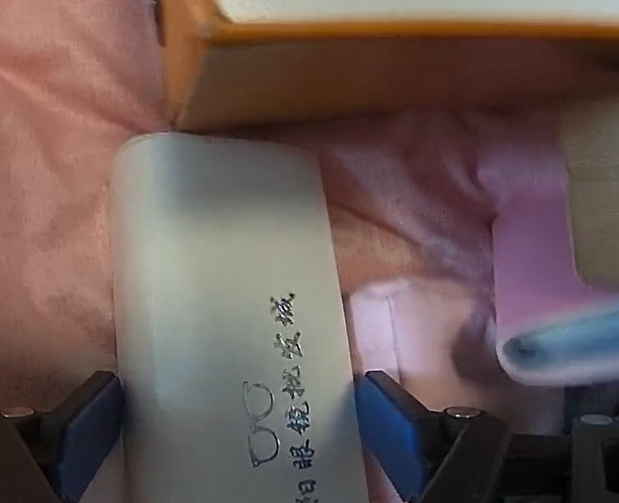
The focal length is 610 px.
I want to know how far the point at <405, 137> is from the camera. (Unit: metres) Roughly is fine.
Answer:
Approx. 0.18 metres.
Looking at this photo, would you say the point at <380, 454> is nearer to the camera than the point at <350, 224>?
Answer:
Yes.
how far away is the point at <350, 224> from the point at <423, 230>
(Unit: metres) Roughly is fine.
Answer:
Approx. 0.02 metres.
Could you estimate how far the point at <301, 397> is from the camera, in metres? Roughly is fine.
Answer:
Approx. 0.13 metres.
Give an estimate of the distance between the point at <291, 489> and the point at <301, 397>. (Unit: metres) Roughly is fine.
Answer:
Approx. 0.02 metres.
How far is the point at <423, 230> from me, looking through this camera, in metres? Roughly is fine.
Answer:
Approx. 0.18 metres.
Would you say the point at <152, 165> lies more than 0.08 metres from where the camera is?
Answer:
Yes.
